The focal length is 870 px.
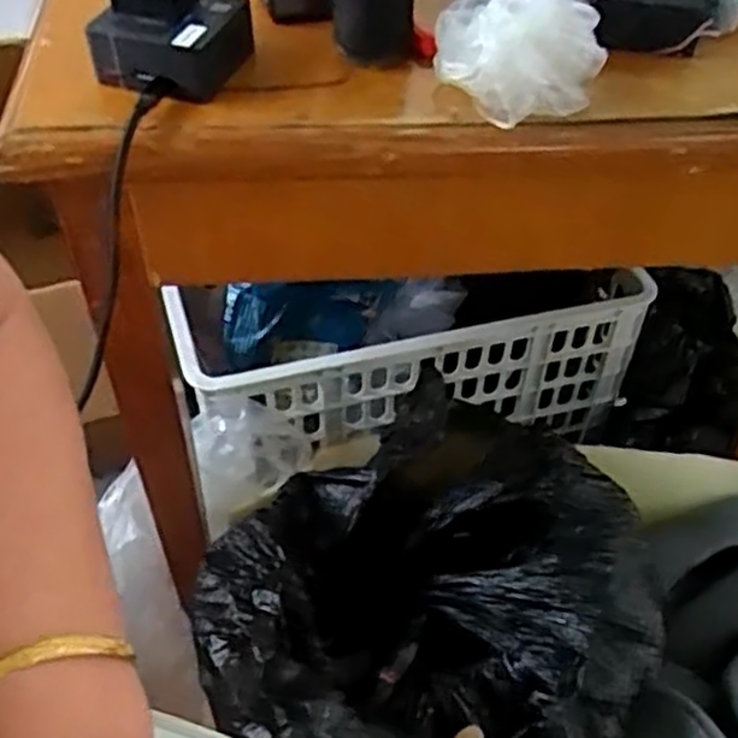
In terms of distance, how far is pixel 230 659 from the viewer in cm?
60.8

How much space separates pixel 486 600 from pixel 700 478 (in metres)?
0.282

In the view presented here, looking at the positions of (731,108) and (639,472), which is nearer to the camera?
(731,108)

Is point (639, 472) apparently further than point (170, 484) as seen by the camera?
Yes

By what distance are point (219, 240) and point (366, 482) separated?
0.300 m

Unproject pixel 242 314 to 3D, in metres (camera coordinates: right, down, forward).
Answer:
(-0.121, -0.050, 0.871)

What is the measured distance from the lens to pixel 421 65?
58.1cm

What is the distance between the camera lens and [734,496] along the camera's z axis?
0.822m

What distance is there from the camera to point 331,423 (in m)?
0.919

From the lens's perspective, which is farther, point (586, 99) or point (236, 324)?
point (236, 324)

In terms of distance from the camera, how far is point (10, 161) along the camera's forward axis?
0.521 metres

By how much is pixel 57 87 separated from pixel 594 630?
757mm

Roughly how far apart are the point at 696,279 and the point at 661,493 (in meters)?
0.355

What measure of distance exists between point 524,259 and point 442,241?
0.060 metres

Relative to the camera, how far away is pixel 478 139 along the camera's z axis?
1.747 feet

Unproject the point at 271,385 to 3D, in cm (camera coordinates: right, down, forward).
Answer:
(-9.0, 1.8, 82.8)

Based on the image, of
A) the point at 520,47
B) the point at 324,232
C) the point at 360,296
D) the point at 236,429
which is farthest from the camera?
the point at 360,296

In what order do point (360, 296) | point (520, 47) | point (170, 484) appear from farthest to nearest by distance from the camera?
point (360, 296)
point (170, 484)
point (520, 47)

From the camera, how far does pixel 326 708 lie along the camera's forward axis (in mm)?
581

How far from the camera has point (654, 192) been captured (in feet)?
1.849

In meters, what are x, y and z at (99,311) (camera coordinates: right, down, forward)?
(-0.180, -0.037, 0.611)

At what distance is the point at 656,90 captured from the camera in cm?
56.3

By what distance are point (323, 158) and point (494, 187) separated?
10.5cm
